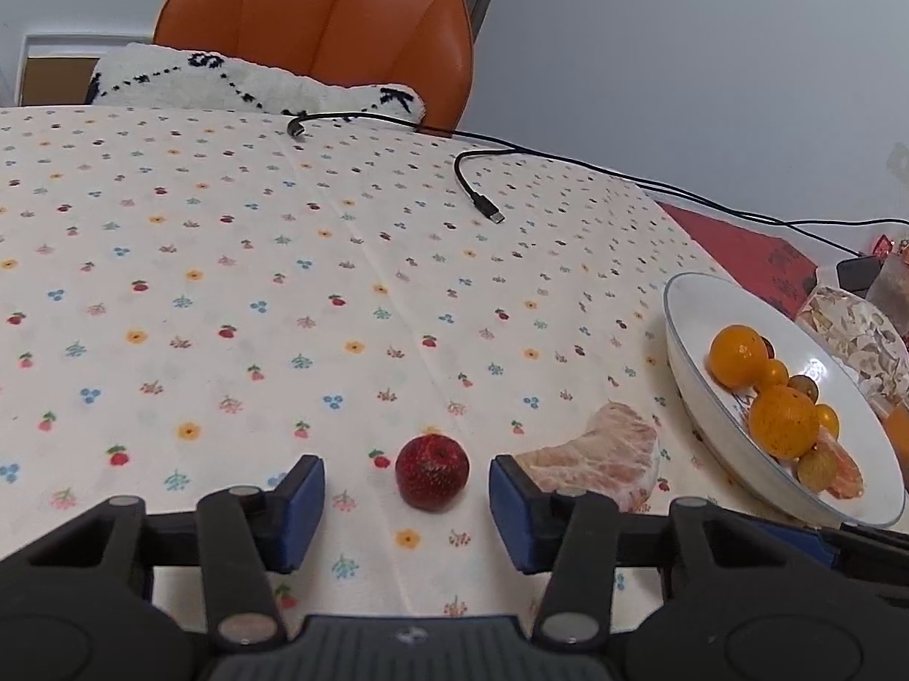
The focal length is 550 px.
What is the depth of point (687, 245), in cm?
49.6
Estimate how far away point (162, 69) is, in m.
0.621
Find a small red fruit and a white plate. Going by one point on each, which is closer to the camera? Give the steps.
Small red fruit: at (433, 465), depth ≈ 17.3 cm
White plate: at (700, 302), depth ≈ 32.1 cm
Depths: 17.3 < 32.1
Closer to the camera: small red fruit
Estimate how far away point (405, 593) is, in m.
0.152
